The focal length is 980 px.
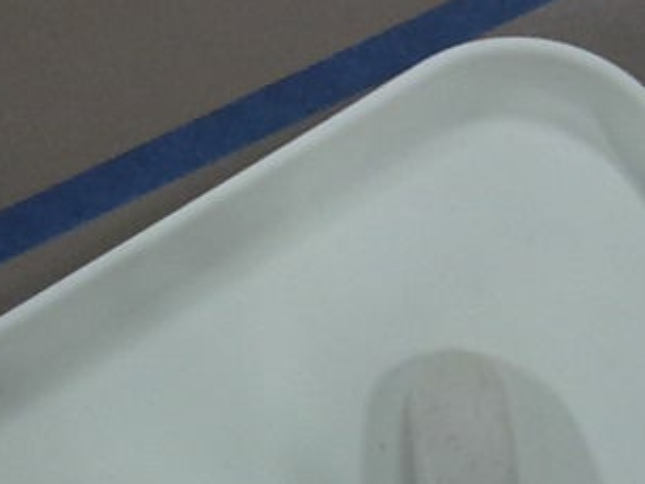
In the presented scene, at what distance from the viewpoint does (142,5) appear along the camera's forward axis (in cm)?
20.5

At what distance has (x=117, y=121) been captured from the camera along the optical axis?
19.9 centimetres

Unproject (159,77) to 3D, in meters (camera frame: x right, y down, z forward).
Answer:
(-0.033, -0.033, 0.201)

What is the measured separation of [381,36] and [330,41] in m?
0.010

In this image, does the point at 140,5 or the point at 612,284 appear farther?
the point at 140,5

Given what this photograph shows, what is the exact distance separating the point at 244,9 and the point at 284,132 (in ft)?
0.093

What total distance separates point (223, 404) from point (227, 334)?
0.042 ft

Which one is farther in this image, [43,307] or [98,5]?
[98,5]

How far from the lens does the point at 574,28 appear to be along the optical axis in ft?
0.645

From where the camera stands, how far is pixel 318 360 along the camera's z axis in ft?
0.607

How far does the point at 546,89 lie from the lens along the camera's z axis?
0.624ft

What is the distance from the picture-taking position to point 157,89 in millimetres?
200

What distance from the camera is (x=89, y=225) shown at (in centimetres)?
19.5

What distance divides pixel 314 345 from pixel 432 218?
33mm

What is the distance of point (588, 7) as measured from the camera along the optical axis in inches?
7.80

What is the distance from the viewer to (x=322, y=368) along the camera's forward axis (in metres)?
0.185

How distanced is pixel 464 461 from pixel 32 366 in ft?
0.264

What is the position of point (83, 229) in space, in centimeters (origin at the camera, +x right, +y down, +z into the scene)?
(-4.6, -0.3, 19.4)

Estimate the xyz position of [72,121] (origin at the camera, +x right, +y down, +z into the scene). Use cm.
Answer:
(-4.9, -2.4, 20.0)
